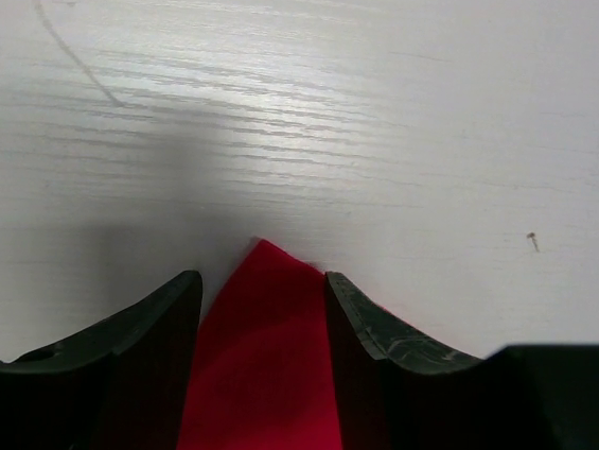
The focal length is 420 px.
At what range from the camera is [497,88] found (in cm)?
16.4

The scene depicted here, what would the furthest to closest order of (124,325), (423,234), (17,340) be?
(423,234)
(17,340)
(124,325)

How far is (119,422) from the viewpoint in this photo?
7.4cm

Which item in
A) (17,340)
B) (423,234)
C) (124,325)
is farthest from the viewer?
(423,234)

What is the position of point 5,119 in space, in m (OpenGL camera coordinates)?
(-0.092, 0.033, -0.124)

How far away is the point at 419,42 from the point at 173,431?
5.92 inches

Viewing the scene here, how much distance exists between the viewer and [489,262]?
17.8 cm

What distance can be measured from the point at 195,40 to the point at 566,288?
7.32 inches

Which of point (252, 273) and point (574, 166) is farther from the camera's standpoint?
point (574, 166)

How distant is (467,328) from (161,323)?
0.14 meters

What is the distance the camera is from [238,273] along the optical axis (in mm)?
151

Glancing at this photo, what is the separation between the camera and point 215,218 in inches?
5.77

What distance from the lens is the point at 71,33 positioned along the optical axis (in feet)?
0.41

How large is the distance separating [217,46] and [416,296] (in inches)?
4.76

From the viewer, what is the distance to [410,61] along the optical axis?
0.502 feet

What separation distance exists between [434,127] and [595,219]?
0.294 ft

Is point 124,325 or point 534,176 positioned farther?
point 534,176

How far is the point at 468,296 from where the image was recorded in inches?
7.04

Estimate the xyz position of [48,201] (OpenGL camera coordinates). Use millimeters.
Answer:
(-82, 8, -132)

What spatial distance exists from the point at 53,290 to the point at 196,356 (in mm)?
55

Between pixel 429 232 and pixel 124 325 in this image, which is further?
pixel 429 232

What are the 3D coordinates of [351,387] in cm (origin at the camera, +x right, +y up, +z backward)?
(1.2, -3.7, -9.3)

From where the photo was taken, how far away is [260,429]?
166 mm
